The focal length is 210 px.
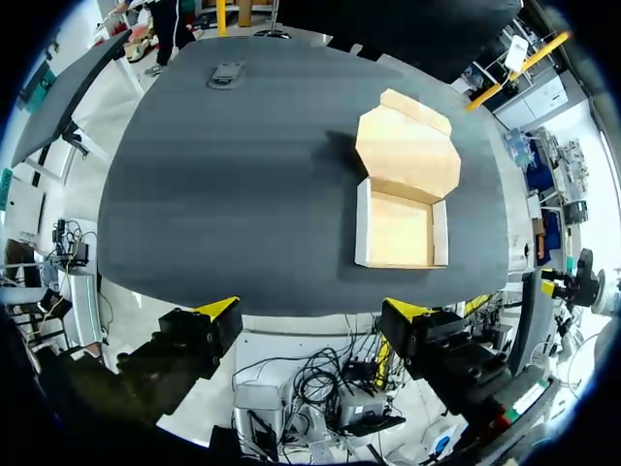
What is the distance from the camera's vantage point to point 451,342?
0.054m

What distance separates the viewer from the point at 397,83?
0.463 metres

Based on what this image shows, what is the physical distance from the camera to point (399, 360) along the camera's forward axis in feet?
3.666

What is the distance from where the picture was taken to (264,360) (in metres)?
0.859

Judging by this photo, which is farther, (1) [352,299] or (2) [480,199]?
(2) [480,199]

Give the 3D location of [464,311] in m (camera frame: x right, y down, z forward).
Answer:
(1.278, 0.698, 1.264)

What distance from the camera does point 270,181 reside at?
33.3 centimetres

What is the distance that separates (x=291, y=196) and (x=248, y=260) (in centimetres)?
12.5

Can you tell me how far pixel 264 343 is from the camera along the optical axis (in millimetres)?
879

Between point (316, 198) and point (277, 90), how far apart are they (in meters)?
0.260

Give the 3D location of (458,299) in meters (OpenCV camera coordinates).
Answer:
(0.362, 0.177, 0.389)

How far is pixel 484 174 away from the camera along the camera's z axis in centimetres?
49.7

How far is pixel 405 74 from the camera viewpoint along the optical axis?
19.18 inches

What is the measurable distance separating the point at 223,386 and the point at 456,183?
4.678 ft

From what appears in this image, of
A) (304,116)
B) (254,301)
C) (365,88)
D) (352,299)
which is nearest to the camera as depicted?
(254,301)

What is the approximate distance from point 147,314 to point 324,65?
4.704 feet

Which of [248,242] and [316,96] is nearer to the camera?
[248,242]
